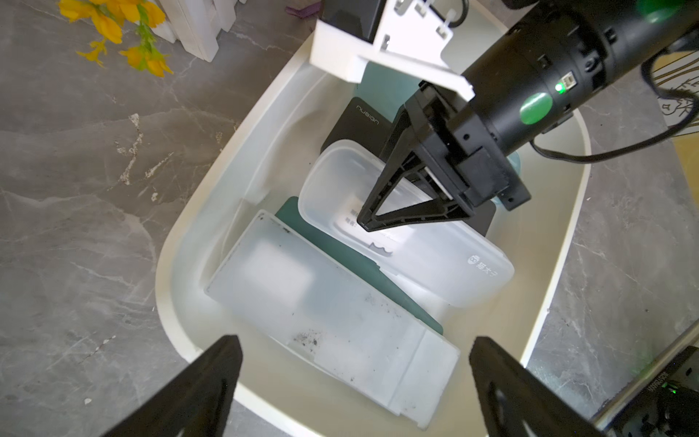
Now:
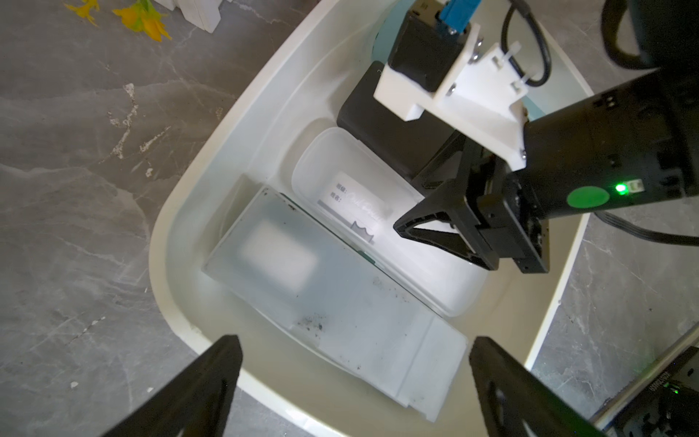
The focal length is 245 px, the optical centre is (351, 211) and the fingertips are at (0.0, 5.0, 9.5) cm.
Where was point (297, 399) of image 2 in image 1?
[295, 412]
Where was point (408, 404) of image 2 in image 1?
[400, 412]
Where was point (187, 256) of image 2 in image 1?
[190, 279]
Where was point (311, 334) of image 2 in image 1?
[307, 349]
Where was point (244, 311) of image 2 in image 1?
[243, 330]
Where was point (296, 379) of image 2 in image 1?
[293, 392]
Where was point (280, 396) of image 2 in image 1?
[278, 410]
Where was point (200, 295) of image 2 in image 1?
[202, 316]
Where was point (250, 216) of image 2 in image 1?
[248, 239]
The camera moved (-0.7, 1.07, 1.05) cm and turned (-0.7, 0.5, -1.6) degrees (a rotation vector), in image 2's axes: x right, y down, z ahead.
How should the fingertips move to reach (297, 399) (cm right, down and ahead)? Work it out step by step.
In image 1: (295, 412)
Lens distortion: small
Corrected for the turn = (295, 412) rotated by (0.7, -0.5, 1.6) degrees = (288, 406)
Parallax in x = 288 − 297 = -9 px, too small to triangulate
Depth by eye ≈ 15.2 cm
Right of the camera ≈ -3.4 cm
Down from the camera ≈ 10.9 cm
From the fingertips = (right, down, depth) − fingertips = (-3.4, 10.9, 15.2) − (0.0, 5.0, 9.5) = (-3.4, 5.9, 5.7) cm
Between the fingers? no
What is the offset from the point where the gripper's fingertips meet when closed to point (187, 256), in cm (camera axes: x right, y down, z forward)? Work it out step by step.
In image 1: (190, 279)
Lens distortion: small, but non-square pixels can throw off triangulation
Depth by eye ≈ 15.5 cm
Right of the camera ≈ -10.4 cm
Down from the camera ≈ 2.6 cm
From the fingertips = (right, down, depth) − fingertips = (-10.4, 2.6, 15.5) − (0.0, 5.0, 9.5) = (-10.4, -2.4, 6.0) cm
Between the fingers? no
